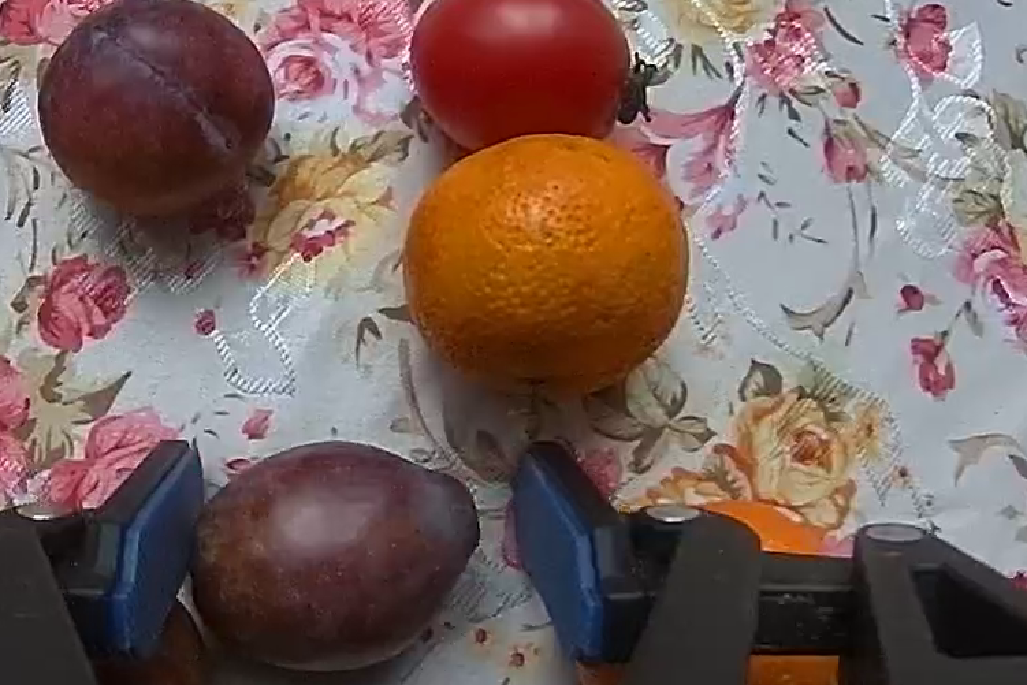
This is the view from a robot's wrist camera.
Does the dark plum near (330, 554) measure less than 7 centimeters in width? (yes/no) Yes.
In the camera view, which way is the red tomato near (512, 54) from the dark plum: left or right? Right.
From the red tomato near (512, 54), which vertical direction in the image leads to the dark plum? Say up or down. Down.
